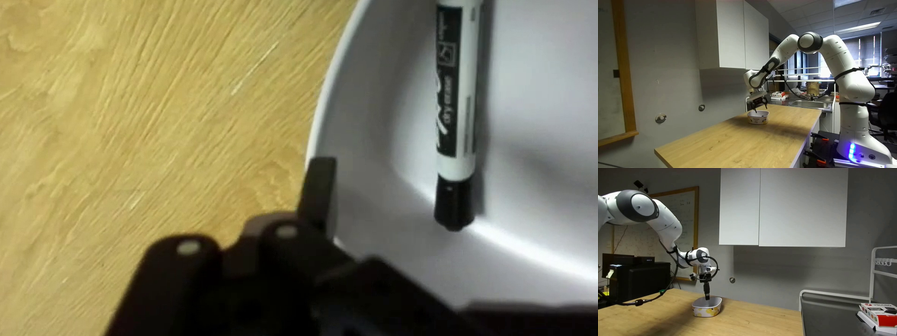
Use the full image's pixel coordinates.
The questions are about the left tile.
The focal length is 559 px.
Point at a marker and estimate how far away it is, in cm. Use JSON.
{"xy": [459, 83], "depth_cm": 22.6}
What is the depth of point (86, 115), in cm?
32.6
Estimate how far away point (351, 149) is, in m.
0.227
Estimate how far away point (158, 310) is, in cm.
9.1
